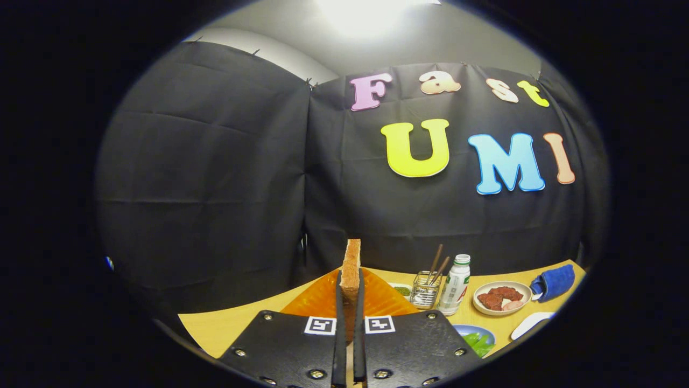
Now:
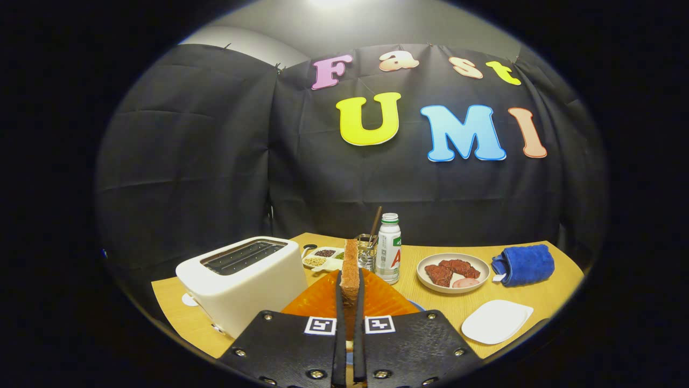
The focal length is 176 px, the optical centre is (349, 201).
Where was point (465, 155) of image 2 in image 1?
[510, 187]
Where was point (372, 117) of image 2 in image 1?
[421, 146]
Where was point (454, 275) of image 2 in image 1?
[503, 300]
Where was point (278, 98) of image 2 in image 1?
[313, 118]
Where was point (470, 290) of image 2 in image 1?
[516, 310]
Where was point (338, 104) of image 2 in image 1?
[383, 129]
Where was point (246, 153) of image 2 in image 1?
[282, 177]
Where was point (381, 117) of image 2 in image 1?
[430, 146]
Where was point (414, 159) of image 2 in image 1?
[463, 191]
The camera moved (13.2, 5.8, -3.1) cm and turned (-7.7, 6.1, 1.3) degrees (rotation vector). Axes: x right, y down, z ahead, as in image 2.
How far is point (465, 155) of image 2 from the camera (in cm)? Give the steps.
In image 1: (510, 187)
Lens distortion: too large to triangulate
Depth by eye: about 57.2 cm
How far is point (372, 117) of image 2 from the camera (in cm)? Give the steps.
In image 1: (421, 146)
Lens distortion: too large to triangulate
Depth by eye: about 71.9 cm
